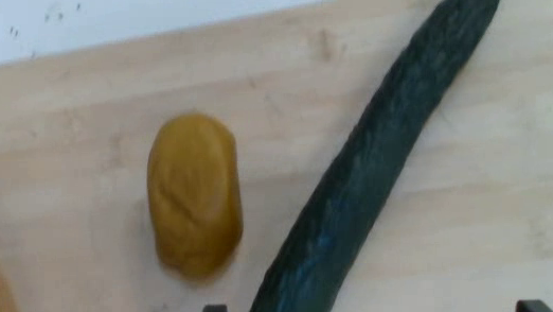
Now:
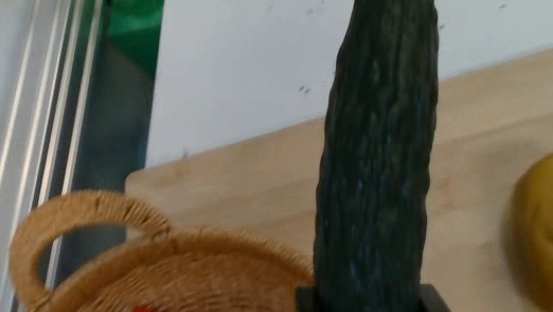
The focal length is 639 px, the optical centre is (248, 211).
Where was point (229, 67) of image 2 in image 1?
out of view
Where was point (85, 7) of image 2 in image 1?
out of view
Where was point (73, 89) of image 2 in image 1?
out of view
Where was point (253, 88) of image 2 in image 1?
out of view
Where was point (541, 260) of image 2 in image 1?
[155, 214]
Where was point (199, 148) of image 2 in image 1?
out of view
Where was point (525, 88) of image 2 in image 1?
[201, 59]
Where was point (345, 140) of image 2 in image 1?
moved
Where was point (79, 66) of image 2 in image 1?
out of view
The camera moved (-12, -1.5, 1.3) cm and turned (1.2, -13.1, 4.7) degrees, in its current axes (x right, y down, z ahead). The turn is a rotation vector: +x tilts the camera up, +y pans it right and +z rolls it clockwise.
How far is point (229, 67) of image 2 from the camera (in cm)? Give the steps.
In image 1: out of view, so can't triangulate
Estimated depth ≈ 54.5 cm
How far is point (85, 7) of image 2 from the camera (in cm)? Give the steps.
In image 1: out of view, so can't triangulate
Estimated depth ≈ 67.4 cm
